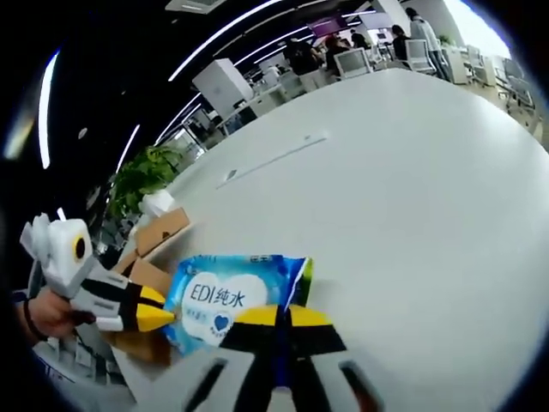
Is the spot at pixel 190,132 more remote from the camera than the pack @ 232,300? Yes
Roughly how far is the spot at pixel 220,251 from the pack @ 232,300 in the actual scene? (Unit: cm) 13.6 centimeters
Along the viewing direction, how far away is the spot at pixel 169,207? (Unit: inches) 26.4 inches
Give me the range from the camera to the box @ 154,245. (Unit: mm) 246 millimeters
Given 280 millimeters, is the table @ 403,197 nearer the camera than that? Yes
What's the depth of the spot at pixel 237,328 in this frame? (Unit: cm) 7.8 centimeters
